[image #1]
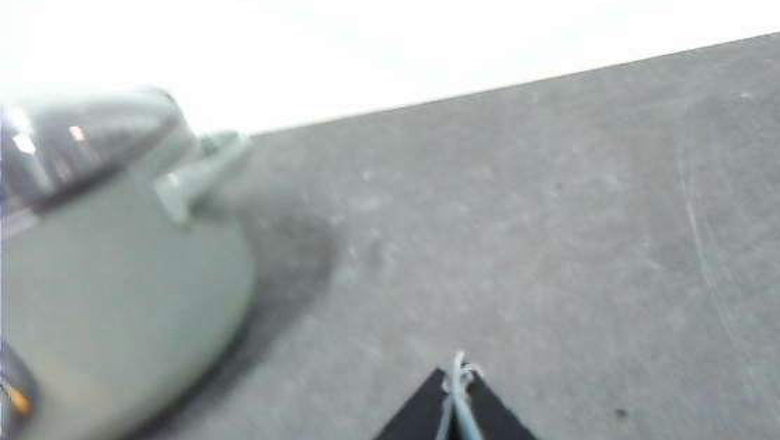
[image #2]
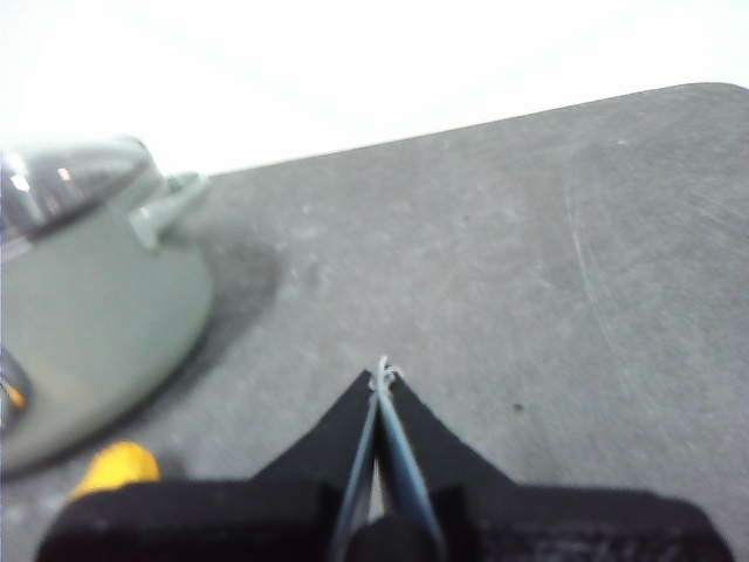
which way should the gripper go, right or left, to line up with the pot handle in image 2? left
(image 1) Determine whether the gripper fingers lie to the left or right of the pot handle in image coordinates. right
